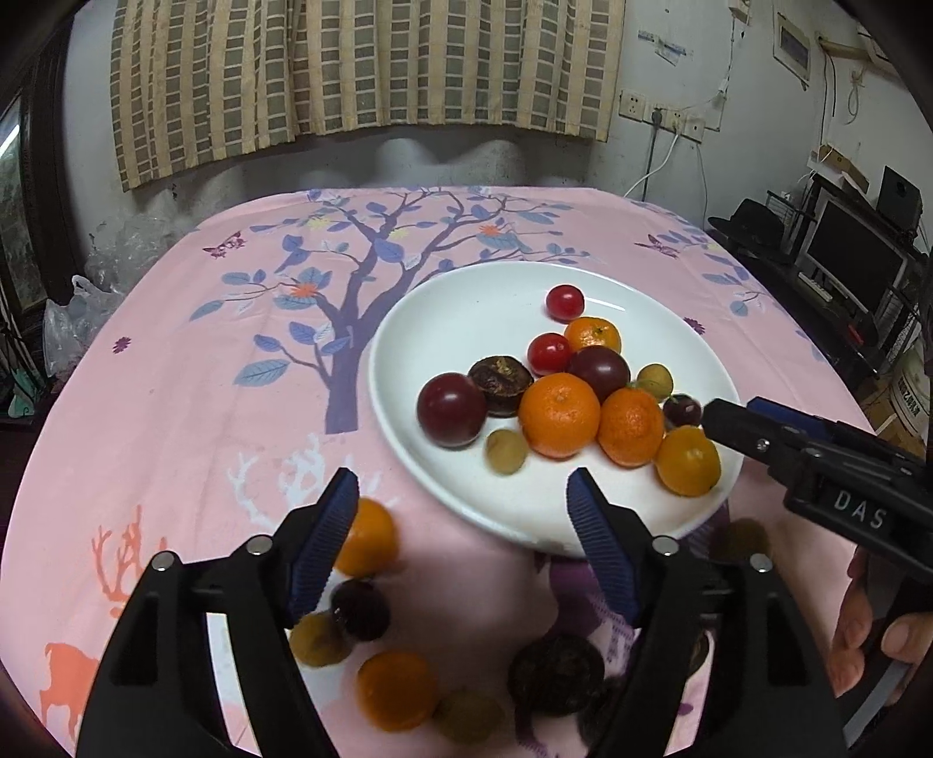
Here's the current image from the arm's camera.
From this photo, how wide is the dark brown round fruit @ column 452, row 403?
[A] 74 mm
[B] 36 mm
B
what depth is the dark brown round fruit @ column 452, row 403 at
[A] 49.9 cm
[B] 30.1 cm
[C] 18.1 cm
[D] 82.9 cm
C
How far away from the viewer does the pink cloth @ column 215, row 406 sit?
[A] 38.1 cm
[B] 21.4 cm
B
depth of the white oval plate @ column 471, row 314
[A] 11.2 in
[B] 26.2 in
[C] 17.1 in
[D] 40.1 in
A
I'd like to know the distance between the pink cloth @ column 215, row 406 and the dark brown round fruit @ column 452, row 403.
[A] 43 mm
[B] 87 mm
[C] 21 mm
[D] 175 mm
D
